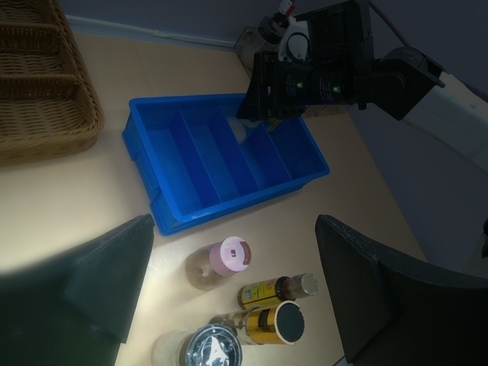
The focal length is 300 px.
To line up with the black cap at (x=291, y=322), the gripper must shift right.
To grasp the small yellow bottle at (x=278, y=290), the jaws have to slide right.
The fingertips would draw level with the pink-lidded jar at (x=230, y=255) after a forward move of 9 cm.
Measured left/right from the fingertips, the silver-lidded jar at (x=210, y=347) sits 3 cm to the left.
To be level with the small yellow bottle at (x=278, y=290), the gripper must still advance 6 cm.
